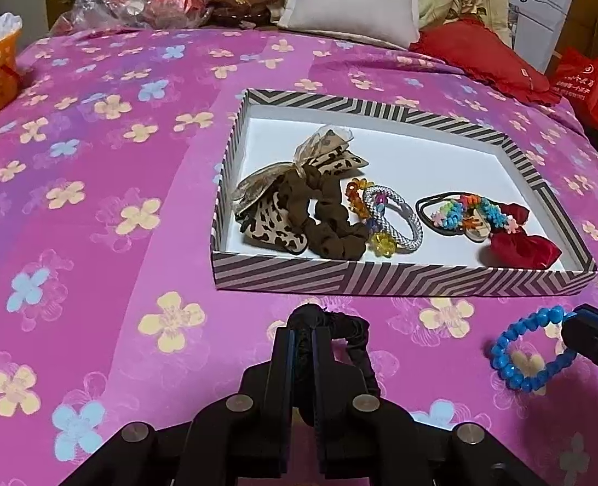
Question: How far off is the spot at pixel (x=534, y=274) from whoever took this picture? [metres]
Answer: Approx. 0.206 m.

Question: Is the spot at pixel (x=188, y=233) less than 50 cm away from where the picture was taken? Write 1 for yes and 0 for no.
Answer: 1

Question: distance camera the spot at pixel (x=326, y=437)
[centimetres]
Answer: Approx. 6.9 cm.

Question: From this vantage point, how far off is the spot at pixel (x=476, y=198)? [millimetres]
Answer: Approx. 269 mm.

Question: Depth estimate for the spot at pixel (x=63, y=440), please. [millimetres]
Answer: Approx. 127 mm.

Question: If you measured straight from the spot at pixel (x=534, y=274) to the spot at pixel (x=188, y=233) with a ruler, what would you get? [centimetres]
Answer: Approx. 26.0 cm.

